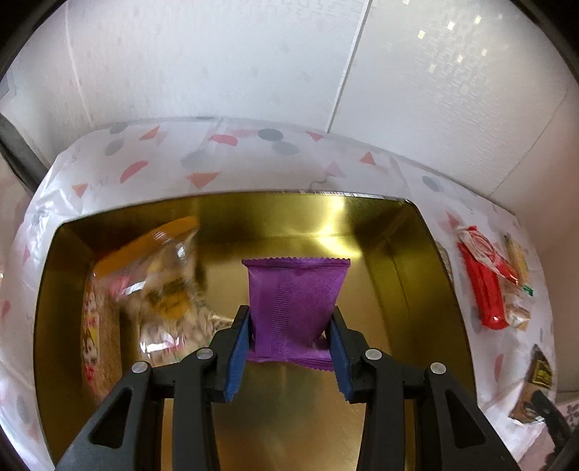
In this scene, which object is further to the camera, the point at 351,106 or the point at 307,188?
the point at 351,106

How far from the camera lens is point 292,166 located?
212mm

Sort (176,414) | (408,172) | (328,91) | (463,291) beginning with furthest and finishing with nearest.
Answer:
(408,172) → (328,91) → (463,291) → (176,414)

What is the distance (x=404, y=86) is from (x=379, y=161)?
10.9cm

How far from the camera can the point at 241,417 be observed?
107mm

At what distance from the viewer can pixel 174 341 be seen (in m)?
0.105

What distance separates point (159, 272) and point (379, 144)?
0.301 m

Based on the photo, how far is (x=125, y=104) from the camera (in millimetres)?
196

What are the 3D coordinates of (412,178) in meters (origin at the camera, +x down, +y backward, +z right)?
(-0.097, -0.247, 0.163)

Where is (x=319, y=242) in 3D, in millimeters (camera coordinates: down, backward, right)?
(-7, -172, 25)

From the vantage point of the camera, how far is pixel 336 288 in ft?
0.326

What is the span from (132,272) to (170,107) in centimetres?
23.9

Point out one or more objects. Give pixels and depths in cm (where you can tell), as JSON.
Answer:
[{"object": "purple snack packet", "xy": [295, 301], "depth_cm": 10.1}, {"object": "gold tin box", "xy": [394, 261], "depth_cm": 16.8}, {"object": "red packet", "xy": [483, 286]}]

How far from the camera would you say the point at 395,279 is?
0.166 m

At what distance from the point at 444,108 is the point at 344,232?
0.240 metres

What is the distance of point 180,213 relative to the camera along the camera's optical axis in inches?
4.92

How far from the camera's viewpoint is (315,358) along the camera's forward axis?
0.107 meters

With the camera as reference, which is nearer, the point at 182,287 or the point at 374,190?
the point at 182,287
